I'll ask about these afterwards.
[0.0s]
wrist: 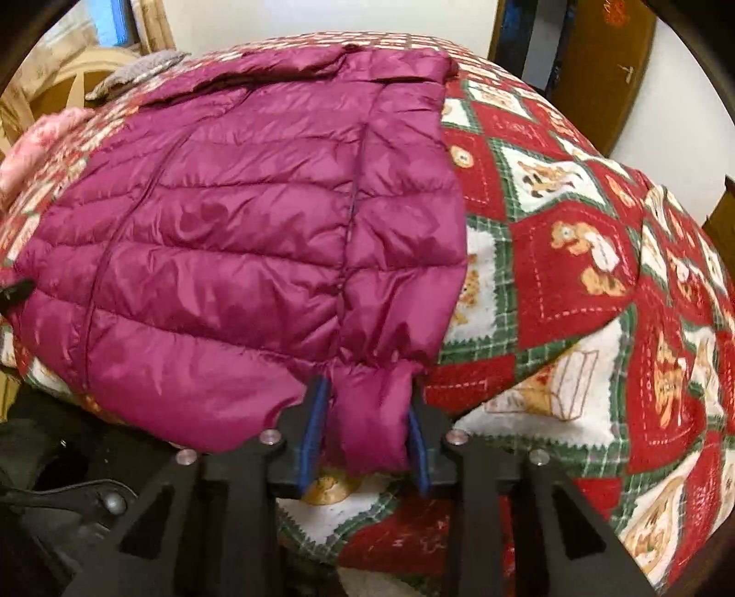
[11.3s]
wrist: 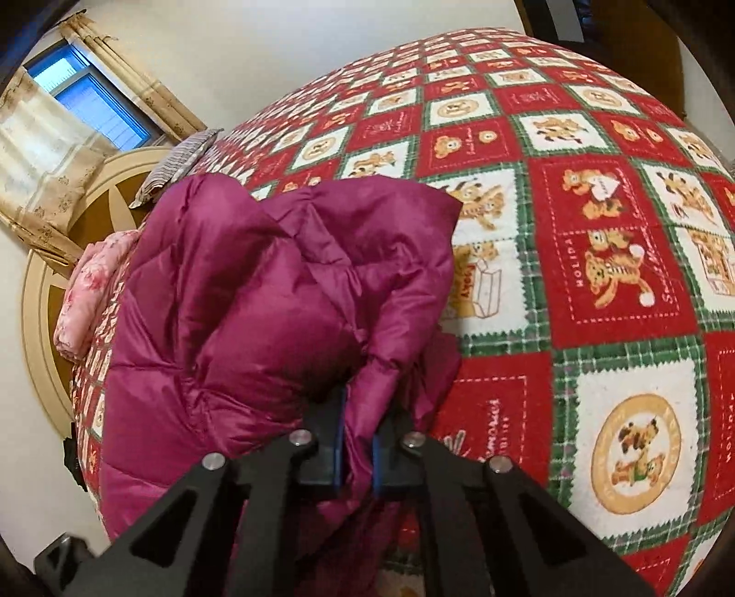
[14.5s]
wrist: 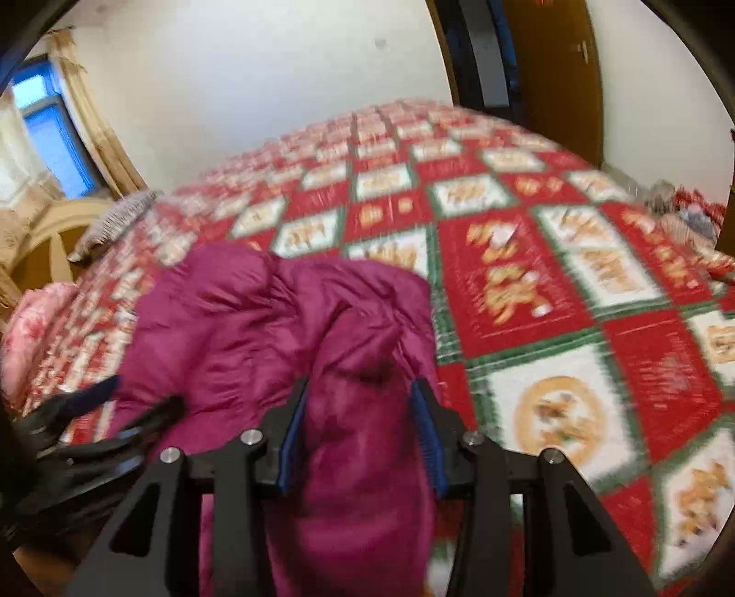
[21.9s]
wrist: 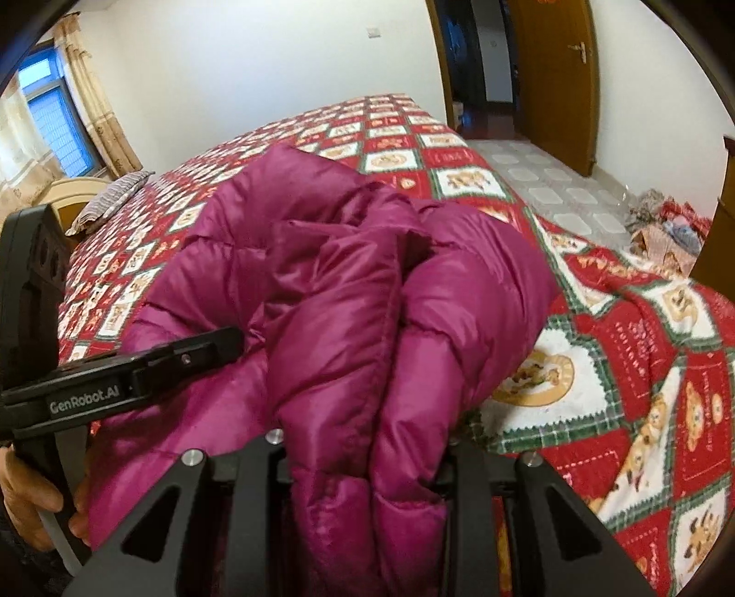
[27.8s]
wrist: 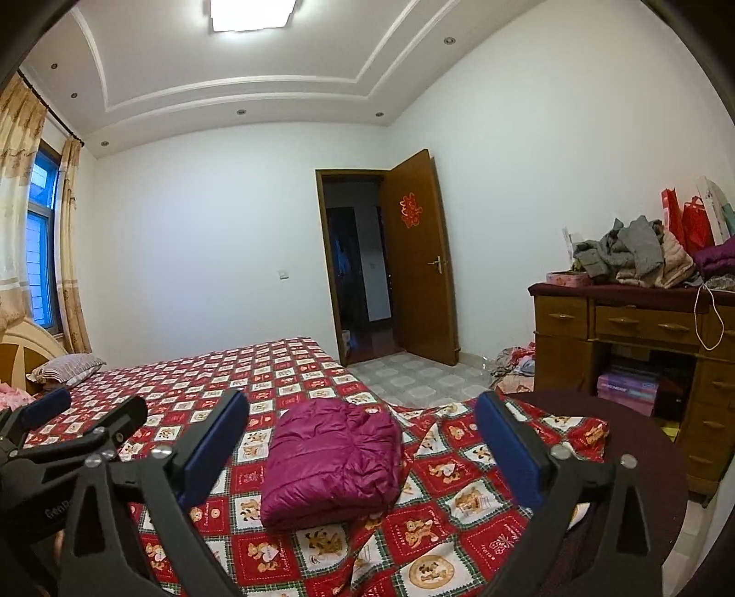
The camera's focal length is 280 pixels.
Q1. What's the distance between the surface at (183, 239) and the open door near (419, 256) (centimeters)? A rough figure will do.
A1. 229

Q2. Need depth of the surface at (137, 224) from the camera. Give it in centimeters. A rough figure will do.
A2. 185

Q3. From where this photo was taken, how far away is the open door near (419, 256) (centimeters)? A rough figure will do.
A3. 282

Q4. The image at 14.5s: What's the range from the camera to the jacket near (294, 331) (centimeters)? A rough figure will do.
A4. 17

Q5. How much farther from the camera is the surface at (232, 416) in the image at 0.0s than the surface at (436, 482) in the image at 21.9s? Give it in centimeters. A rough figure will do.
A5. 4

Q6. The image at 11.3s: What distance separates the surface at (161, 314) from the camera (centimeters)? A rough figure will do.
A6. 11

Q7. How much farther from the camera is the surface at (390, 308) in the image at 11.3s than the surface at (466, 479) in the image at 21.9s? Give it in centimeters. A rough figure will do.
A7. 4

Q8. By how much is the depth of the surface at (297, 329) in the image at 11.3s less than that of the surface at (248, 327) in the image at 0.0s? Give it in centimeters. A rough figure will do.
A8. 3

